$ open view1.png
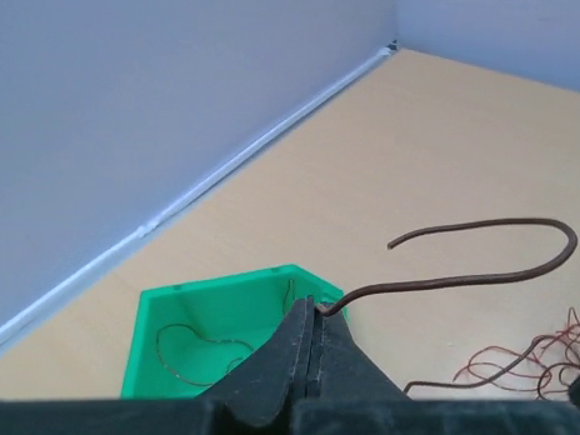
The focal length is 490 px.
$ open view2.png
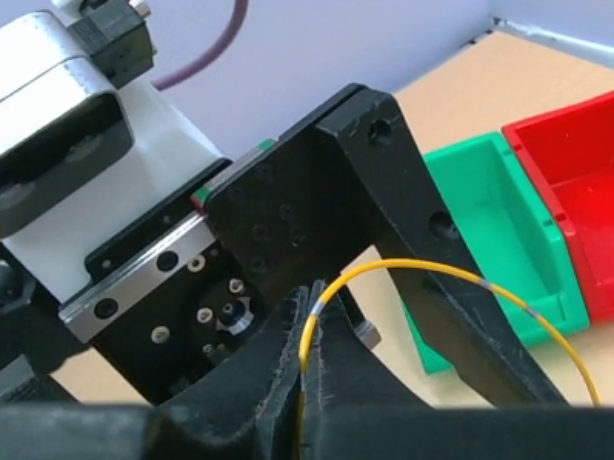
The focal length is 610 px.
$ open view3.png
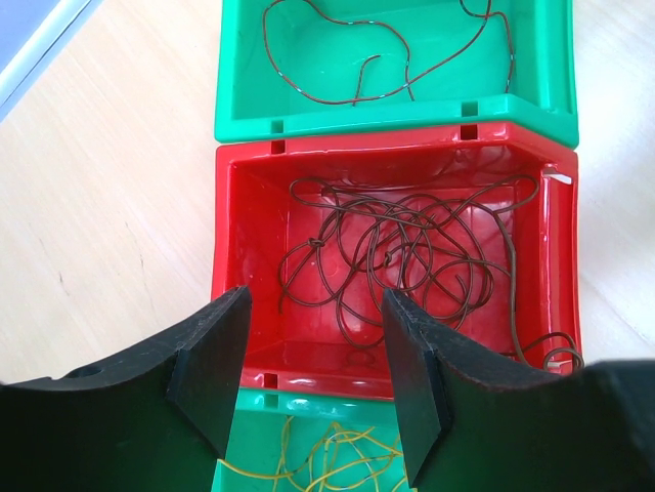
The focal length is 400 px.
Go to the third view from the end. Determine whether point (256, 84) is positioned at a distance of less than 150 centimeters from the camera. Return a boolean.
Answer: True
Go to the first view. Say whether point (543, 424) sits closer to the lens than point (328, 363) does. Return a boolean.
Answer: True
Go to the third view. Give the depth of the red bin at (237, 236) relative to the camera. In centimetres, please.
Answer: Roughly 20.4 centimeters from the viewpoint.
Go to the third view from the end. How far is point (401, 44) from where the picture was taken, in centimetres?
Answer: Depth: 88.7 centimeters.
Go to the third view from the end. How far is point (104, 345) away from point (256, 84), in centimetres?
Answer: Around 39.1 centimeters.
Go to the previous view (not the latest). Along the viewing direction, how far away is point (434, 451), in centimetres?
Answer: It's roughly 3.2 centimeters from the lens.
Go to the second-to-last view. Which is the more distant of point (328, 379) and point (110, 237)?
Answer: I think point (110, 237).
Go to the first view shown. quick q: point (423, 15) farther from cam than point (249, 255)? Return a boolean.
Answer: True
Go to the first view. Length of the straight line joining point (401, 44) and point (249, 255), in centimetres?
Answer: Just about 54.2 centimeters.
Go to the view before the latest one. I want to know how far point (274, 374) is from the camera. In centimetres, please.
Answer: Approximately 9.0 centimeters.
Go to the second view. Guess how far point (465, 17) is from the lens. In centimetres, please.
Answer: Roughly 81.3 centimeters.
